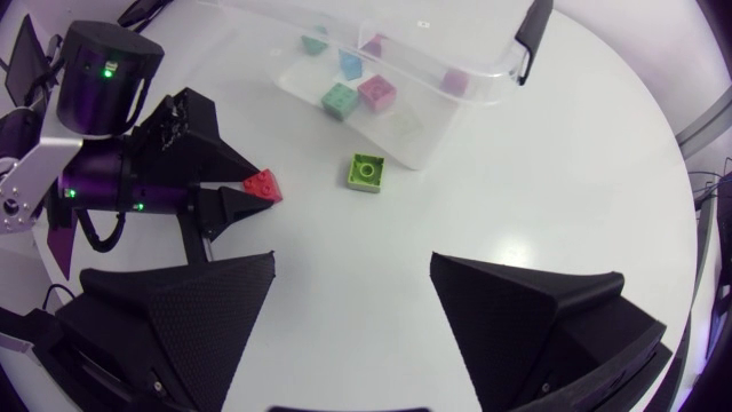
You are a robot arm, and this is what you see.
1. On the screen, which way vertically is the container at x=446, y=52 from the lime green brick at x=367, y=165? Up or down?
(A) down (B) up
B
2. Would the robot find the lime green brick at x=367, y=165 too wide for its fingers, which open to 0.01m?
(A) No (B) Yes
B
